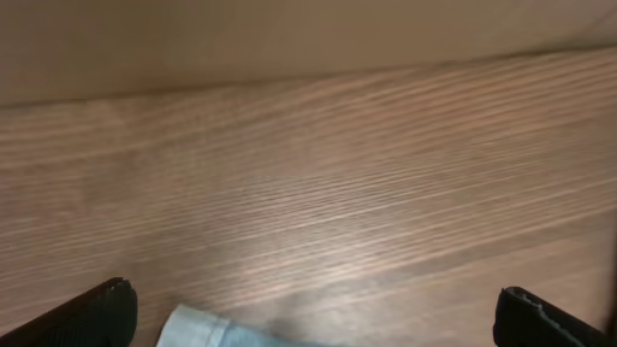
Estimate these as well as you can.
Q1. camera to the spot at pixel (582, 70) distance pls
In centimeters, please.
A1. Estimated at 37.9 centimeters.

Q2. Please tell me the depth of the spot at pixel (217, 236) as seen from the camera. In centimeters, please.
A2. I'd estimate 26.9 centimeters.

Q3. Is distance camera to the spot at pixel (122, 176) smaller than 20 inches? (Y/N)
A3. Y

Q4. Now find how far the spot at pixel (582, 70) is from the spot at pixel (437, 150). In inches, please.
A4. Estimated: 7.8 inches.

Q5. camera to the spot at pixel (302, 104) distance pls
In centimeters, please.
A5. Somewhere near 31.6 centimeters.

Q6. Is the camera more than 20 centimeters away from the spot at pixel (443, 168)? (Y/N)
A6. Y

